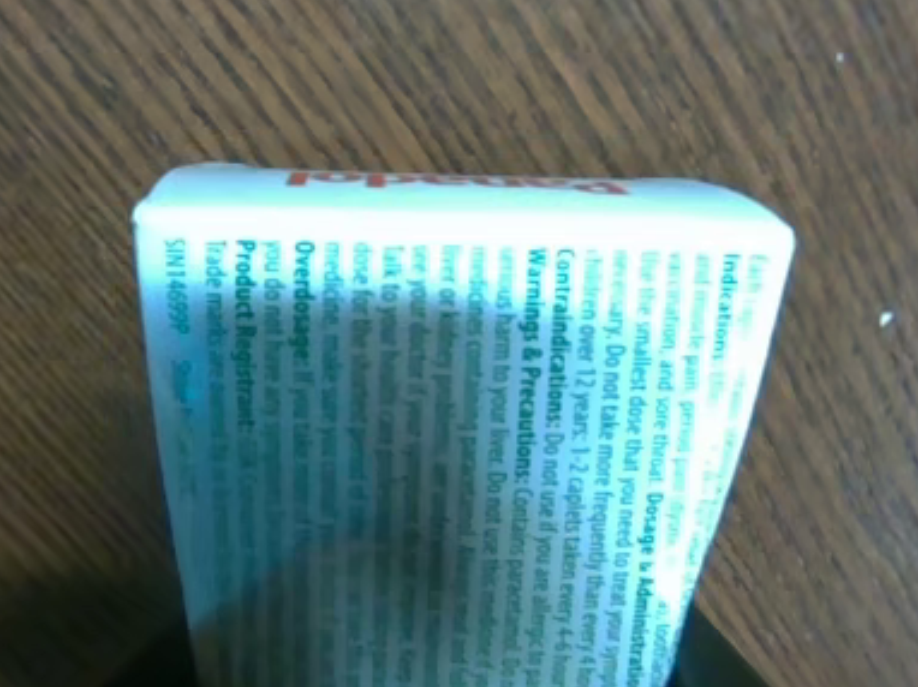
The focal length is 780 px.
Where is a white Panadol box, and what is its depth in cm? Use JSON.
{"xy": [462, 347], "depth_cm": 5.8}
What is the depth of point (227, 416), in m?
0.060
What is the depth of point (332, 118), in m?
0.083
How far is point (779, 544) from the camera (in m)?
0.099
